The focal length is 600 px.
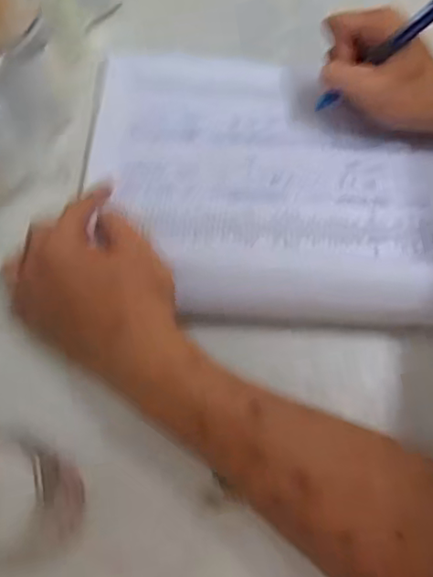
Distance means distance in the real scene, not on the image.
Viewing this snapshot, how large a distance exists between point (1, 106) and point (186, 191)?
141 millimetres

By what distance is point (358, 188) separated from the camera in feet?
1.455

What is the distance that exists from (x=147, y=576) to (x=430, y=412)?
209mm

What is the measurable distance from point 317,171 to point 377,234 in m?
0.067

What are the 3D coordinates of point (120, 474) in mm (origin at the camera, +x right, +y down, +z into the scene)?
(-58, 111, 375)

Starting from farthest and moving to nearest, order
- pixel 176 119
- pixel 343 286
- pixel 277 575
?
pixel 176 119 → pixel 343 286 → pixel 277 575

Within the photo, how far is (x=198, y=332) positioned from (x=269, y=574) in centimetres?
15.0

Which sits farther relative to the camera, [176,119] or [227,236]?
[176,119]

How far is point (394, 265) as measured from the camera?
16.20 inches

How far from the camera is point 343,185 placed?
44.4cm

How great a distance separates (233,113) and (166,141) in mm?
60

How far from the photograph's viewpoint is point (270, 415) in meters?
0.331

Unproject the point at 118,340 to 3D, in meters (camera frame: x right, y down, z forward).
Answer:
(-0.055, 0.028, 0.344)

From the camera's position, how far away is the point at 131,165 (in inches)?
17.14

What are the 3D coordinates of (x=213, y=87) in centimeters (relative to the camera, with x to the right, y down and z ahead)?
(-0.3, -16.3, 47.8)

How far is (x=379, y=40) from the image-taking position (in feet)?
1.391

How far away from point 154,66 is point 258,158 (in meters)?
0.120

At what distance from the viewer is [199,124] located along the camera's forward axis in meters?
0.463

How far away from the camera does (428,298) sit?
408 mm

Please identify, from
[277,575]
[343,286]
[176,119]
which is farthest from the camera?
[176,119]

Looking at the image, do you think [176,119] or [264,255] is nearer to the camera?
[264,255]

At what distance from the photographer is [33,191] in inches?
17.34
